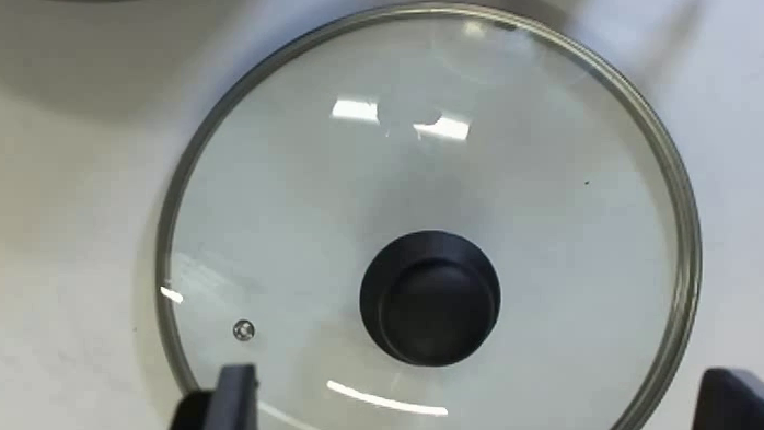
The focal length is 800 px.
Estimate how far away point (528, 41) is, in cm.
35.2
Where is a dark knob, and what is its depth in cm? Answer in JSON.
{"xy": [430, 288], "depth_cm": 33.4}
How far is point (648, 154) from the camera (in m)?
0.364
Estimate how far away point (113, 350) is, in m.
0.395
